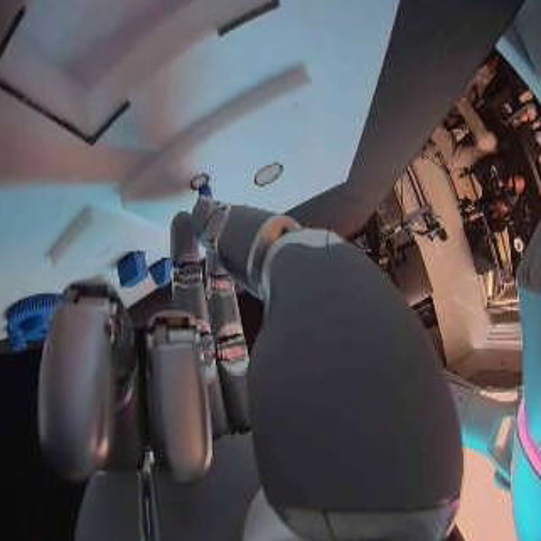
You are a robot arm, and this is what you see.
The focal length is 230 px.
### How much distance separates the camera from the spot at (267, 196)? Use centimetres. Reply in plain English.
From the viewpoint of this photo, the spot at (267, 196) is 19.2 cm away.

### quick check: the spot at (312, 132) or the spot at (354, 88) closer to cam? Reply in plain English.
Between the spot at (312, 132) and the spot at (354, 88), the lens is nearest to the spot at (354, 88).

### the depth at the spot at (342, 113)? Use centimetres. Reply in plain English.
Looking through the camera, the spot at (342, 113) is about 13.6 cm away.

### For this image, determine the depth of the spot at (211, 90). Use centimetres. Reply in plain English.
From the look of it, the spot at (211, 90) is 8.5 cm from the camera.

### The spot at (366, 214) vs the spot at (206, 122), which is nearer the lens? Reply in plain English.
Of the spot at (366, 214) and the spot at (206, 122), the lower depth value goes to the spot at (206, 122).

